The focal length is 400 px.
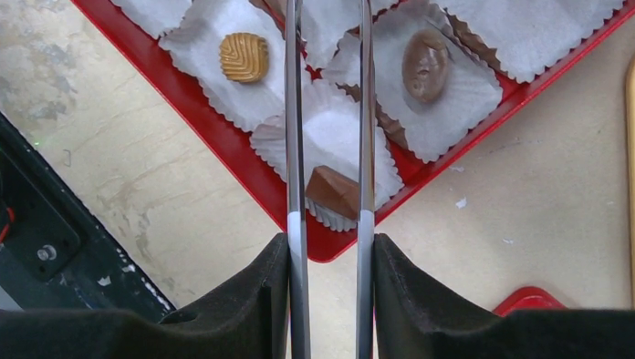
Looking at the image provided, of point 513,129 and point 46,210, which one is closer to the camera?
point 513,129

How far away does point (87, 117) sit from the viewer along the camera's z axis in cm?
30.3

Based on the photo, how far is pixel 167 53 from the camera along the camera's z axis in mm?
247

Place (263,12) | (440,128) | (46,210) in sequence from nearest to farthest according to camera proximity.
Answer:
(440,128), (263,12), (46,210)

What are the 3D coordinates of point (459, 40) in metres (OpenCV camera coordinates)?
(0.074, -0.072, 0.205)

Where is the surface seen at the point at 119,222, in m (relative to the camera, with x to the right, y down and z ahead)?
(-0.156, 0.035, 0.318)

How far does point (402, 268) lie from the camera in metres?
0.10

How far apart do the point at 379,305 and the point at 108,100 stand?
26.5 cm

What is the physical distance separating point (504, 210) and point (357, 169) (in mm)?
92

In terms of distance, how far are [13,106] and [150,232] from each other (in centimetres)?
14.5

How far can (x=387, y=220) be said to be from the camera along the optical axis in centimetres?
25.6

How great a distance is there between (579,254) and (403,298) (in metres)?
0.20

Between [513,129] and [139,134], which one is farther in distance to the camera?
[139,134]

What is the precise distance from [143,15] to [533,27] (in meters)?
0.22

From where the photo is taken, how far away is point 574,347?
1.22 inches

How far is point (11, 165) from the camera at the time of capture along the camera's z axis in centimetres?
31.9

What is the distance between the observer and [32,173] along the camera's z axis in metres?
0.32

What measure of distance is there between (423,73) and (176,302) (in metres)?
0.26

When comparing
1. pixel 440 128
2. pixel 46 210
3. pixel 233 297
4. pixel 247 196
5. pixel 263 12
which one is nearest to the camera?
pixel 233 297

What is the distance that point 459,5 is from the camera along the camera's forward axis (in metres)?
0.20

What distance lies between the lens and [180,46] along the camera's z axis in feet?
0.82

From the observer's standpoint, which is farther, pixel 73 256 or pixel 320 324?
pixel 73 256

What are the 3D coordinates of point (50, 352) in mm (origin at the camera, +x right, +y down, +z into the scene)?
(-22, 14, 33)
